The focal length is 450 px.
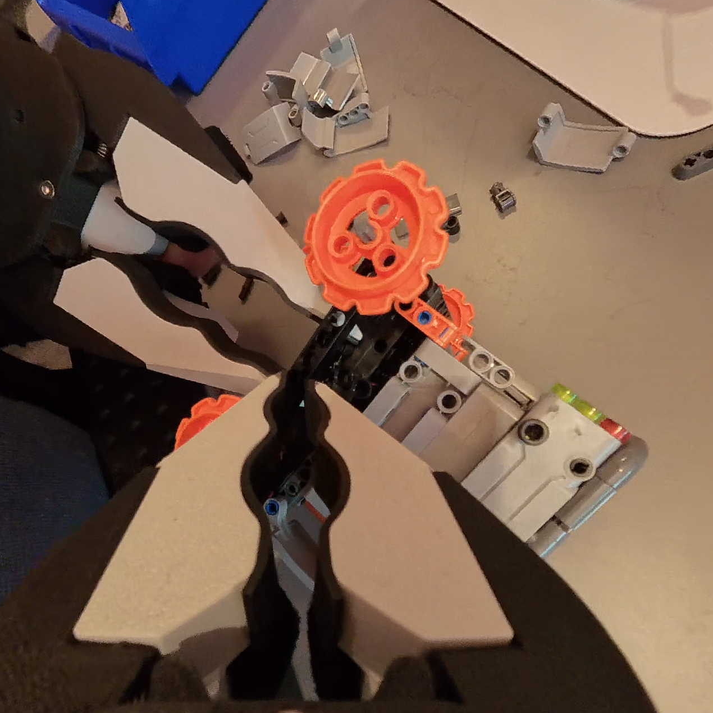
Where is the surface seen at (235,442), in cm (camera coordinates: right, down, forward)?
(-2.8, 2.0, 9.7)

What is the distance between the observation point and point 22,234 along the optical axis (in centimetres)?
15.1

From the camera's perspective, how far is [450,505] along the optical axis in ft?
0.28

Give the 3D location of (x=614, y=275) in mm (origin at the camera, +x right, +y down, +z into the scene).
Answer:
(124, -35, 253)

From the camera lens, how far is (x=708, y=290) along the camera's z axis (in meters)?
0.24

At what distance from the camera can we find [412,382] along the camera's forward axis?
0.15 metres

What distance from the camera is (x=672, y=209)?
257mm

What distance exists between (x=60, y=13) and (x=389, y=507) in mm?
544

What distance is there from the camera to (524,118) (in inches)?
11.84

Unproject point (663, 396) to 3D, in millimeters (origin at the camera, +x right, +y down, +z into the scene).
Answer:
(137, 23, 226)

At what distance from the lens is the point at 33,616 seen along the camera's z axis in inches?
2.14

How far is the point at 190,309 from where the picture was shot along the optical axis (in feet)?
0.65

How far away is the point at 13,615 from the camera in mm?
54

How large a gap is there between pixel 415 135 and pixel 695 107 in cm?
14.0

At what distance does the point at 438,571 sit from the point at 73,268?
0.16m

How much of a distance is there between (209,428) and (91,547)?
0.04 meters
